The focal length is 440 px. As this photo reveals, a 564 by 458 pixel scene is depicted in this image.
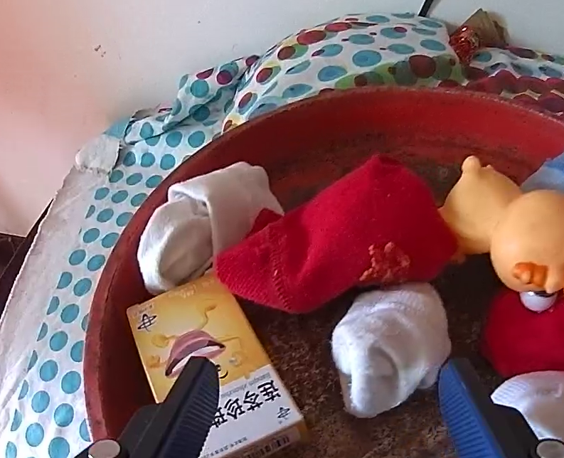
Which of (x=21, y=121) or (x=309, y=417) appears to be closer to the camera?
(x=309, y=417)

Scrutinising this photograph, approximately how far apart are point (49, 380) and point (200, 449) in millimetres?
364

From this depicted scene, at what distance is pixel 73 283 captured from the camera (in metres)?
0.46

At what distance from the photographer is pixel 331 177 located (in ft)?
0.93

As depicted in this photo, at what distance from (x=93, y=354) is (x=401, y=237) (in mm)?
142

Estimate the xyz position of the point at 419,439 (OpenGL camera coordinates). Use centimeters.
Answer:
(5.7, -9.0, -16.5)

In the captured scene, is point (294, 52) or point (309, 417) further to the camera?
point (294, 52)

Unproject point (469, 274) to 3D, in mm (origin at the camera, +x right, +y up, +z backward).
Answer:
(100, -24, -217)

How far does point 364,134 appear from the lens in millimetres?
302

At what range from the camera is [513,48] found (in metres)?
0.39

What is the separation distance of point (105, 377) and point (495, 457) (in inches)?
6.09

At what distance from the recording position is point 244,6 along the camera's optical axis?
0.47 m

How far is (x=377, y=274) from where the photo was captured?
174mm

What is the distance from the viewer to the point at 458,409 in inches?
3.66

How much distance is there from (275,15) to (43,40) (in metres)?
0.39

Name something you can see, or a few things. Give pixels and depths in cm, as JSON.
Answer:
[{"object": "orange rubber toy", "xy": [534, 231], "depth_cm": 15.6}, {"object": "yellow medicine box", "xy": [191, 323], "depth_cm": 18.6}]

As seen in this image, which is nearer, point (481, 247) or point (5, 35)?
point (481, 247)

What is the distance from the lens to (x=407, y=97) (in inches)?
11.14
